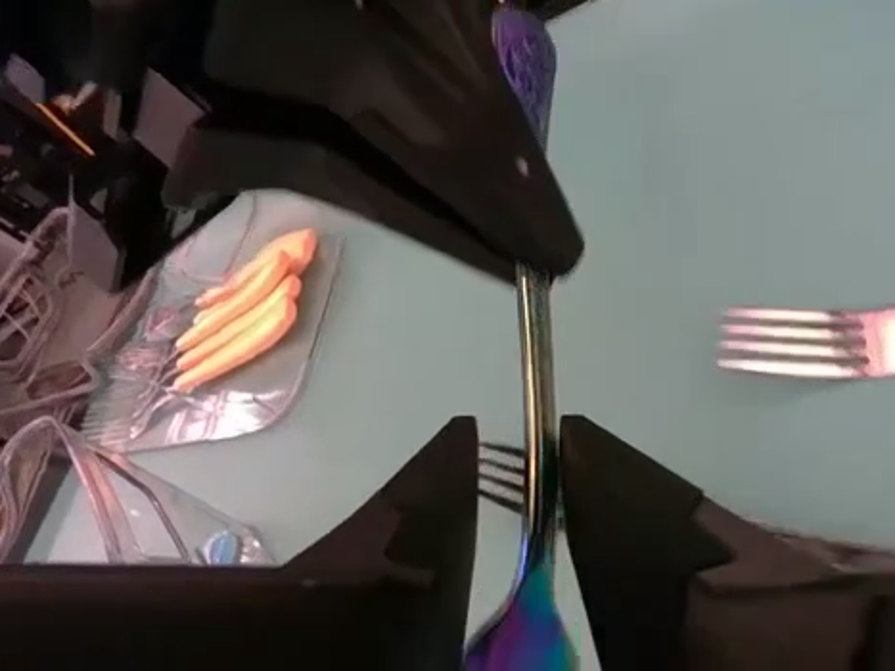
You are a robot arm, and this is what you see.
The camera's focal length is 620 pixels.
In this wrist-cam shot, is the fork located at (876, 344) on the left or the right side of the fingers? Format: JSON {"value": "right"}
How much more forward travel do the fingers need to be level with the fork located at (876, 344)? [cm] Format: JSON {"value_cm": 7.7}
